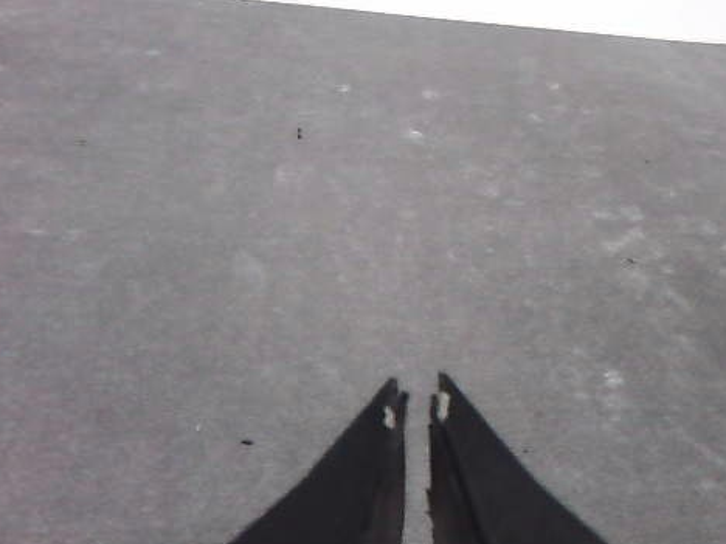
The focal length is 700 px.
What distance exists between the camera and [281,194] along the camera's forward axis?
398 millimetres

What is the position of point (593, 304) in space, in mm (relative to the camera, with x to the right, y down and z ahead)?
(113, 16, 340)

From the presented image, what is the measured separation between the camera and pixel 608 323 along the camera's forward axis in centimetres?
32.9

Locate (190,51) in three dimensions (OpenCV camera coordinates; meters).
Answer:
(-0.135, -0.173, 0.557)

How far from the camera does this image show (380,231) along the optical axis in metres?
0.375

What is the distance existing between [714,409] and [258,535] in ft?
0.866

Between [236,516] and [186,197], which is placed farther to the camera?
[186,197]

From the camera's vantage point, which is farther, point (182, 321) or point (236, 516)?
point (182, 321)

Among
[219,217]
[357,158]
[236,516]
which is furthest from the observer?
[357,158]

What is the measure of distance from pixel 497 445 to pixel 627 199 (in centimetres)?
36.5

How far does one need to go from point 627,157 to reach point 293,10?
36.2 cm

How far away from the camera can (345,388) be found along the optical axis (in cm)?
28.3

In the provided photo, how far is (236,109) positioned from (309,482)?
1.379ft

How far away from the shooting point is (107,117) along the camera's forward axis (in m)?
0.454

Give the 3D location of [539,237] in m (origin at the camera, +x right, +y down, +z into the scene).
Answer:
(0.098, -0.019, 0.384)

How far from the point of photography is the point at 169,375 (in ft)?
0.925

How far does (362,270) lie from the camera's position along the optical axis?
1.136 feet

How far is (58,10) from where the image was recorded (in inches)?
23.75

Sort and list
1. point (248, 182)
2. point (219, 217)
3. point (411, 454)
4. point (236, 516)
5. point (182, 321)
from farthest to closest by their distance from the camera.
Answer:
point (248, 182) > point (219, 217) > point (182, 321) > point (236, 516) > point (411, 454)

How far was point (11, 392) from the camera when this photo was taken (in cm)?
27.0

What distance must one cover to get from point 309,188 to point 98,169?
115mm

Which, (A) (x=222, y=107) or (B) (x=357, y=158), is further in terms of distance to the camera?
(A) (x=222, y=107)

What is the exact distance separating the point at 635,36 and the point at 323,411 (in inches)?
24.08
